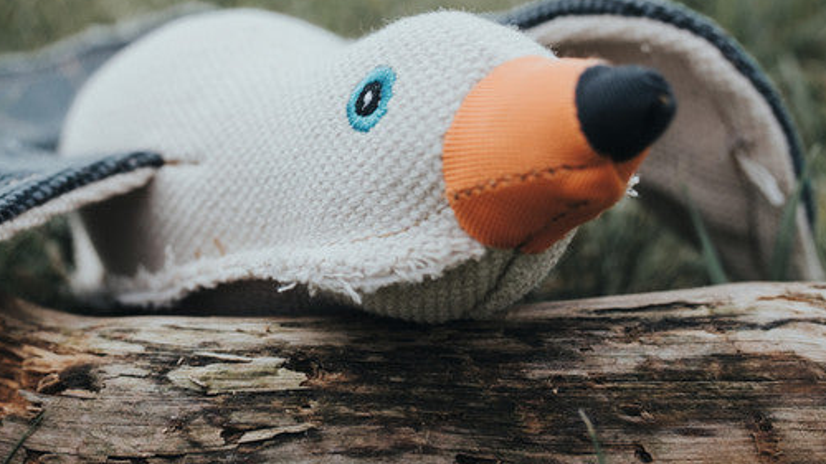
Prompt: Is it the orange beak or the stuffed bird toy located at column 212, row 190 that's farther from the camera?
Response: The stuffed bird toy.

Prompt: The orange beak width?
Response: 0.047 metres.

